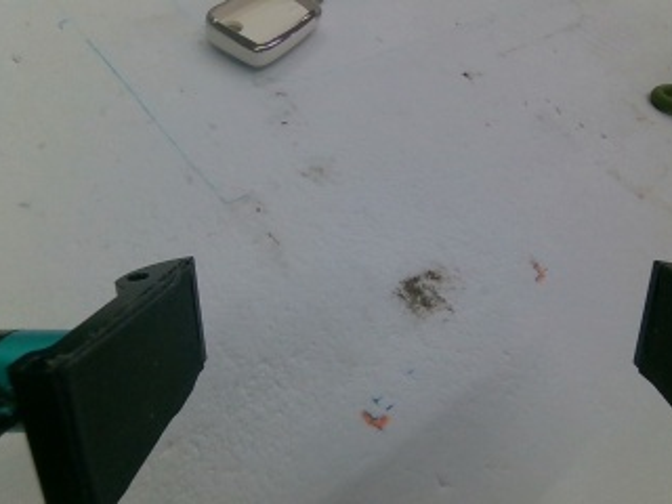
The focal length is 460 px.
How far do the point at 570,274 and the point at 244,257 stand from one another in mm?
142

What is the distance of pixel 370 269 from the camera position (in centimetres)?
18.5

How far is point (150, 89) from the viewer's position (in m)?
0.23

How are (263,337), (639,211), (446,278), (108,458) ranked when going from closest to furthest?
(108,458) → (263,337) → (446,278) → (639,211)

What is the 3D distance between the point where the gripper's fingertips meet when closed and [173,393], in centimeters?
5.9

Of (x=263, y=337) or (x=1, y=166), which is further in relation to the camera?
(x=1, y=166)

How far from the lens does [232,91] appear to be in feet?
0.77

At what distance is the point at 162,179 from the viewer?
0.20 metres

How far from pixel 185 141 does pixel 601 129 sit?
23.3 cm

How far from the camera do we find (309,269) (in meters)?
0.18

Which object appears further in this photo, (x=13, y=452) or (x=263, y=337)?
(x=263, y=337)

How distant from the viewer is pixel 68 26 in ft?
0.80

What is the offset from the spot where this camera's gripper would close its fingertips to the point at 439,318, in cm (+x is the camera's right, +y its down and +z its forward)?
(2.2, 1.8, 6.4)

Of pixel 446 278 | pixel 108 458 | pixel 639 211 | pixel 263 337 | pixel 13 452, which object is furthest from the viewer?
pixel 639 211

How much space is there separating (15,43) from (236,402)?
210 mm

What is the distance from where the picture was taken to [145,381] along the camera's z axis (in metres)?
0.08

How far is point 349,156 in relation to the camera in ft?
0.72

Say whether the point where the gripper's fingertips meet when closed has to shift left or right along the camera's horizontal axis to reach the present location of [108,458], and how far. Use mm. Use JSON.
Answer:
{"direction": "left", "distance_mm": 50}

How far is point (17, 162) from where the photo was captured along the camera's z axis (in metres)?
0.19

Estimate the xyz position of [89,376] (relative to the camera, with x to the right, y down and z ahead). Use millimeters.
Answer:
(-32, 16, 62)

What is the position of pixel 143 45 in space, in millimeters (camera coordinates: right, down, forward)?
(-99, -108, 245)

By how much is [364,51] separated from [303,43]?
0.118 ft

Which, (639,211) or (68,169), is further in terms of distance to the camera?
(639,211)

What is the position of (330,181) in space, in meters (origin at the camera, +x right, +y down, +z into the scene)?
(-0.002, -0.032, 0.209)

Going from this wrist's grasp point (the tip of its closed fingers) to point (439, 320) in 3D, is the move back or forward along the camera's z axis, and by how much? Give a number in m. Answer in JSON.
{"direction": "forward", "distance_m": 0.064}

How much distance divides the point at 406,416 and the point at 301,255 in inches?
2.90
